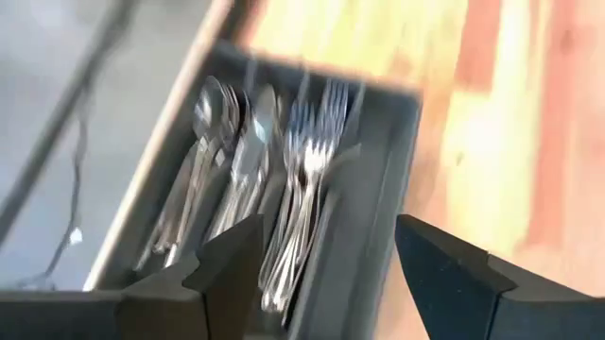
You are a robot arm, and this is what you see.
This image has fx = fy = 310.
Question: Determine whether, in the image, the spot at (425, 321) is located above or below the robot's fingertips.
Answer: below

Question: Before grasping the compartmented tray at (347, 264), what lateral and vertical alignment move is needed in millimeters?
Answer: right 31 mm and down 131 mm

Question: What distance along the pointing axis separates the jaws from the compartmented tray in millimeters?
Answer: approx. 153 mm

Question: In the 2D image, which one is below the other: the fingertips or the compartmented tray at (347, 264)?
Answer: the compartmented tray at (347, 264)

